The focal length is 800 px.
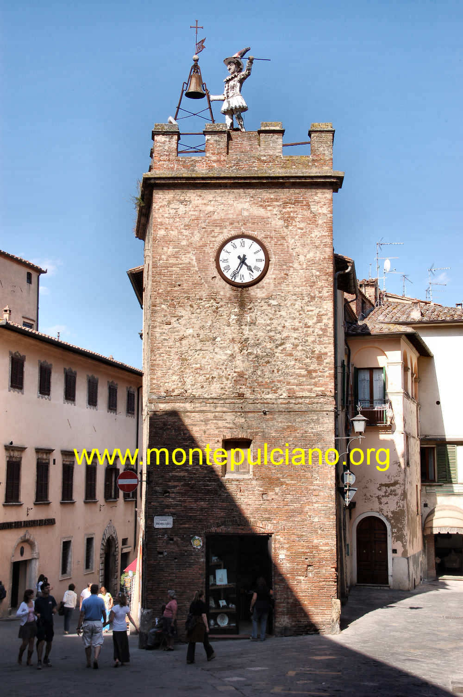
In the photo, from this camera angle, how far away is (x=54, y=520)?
29875 mm

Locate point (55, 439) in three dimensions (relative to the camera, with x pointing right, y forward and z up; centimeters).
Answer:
(-677, 3070, -351)

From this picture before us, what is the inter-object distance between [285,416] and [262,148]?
6.41 metres

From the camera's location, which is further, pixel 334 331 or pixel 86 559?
pixel 86 559

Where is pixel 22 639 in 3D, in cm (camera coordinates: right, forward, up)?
(-425, 1622, -591)

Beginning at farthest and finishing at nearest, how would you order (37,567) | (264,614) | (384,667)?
1. (37,567)
2. (264,614)
3. (384,667)

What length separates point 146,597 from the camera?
1756cm

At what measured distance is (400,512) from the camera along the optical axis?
27812 millimetres

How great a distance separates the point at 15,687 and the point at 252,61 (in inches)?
615

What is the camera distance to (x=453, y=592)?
2761cm

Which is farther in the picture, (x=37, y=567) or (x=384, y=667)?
(x=37, y=567)

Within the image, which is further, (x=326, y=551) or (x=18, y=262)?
(x=18, y=262)

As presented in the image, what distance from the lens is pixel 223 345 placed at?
18562 millimetres

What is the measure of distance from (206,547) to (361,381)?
12.7 meters

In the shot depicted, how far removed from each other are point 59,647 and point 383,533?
12594 mm

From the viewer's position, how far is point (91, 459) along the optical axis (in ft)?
111

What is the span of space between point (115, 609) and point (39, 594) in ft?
6.58

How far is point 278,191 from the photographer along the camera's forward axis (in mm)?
19000

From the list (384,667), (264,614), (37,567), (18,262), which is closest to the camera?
(384,667)

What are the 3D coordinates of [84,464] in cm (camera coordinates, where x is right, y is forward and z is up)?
(-611, 3312, -480)

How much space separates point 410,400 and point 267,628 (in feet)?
47.7

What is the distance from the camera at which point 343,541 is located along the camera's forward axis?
77.0 ft

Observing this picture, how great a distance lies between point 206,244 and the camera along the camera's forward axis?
62.1 ft
